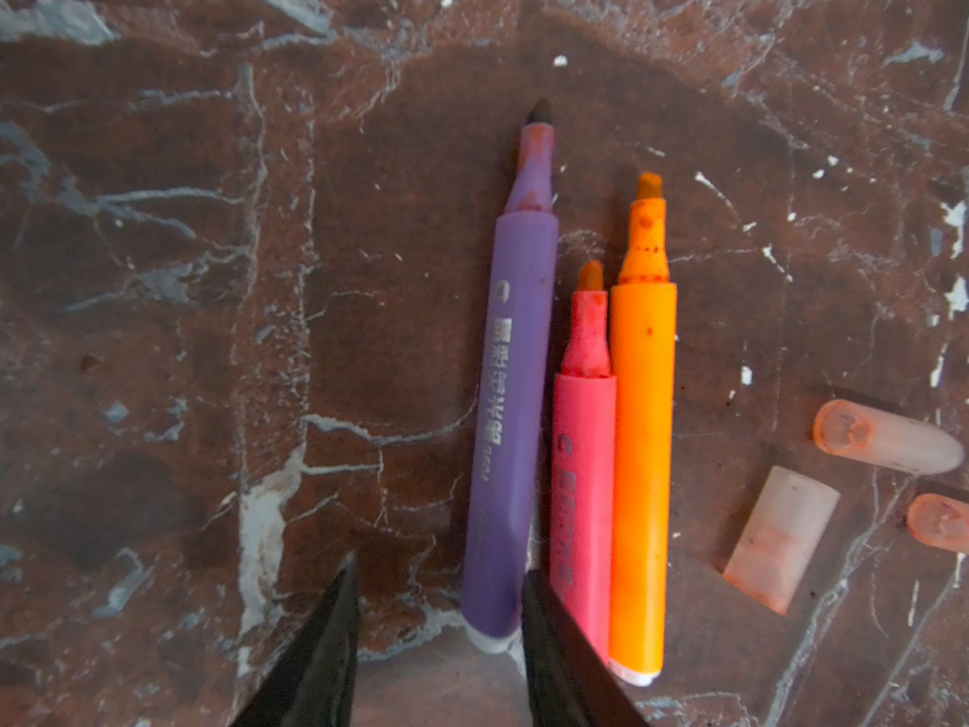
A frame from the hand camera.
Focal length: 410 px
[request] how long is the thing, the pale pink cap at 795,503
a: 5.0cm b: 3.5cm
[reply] b
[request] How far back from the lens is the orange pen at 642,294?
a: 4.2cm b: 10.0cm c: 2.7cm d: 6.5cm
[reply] b
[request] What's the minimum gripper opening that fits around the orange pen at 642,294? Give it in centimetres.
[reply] 1.3cm
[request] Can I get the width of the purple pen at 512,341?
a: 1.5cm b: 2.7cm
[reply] a
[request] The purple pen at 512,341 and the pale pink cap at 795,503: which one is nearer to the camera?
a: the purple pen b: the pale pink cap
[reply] a
